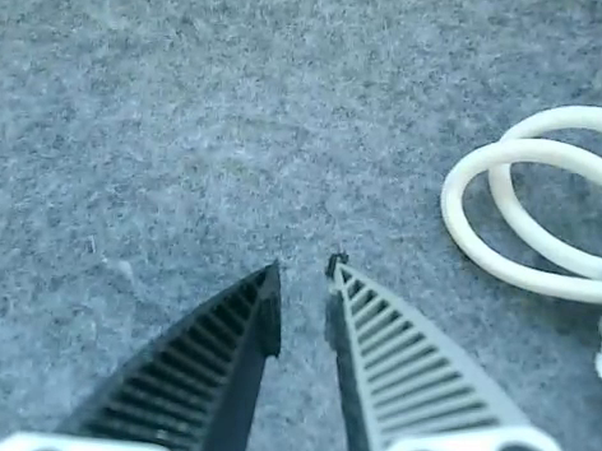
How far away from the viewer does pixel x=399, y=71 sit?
177mm
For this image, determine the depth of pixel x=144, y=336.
162mm
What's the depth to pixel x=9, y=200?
178mm
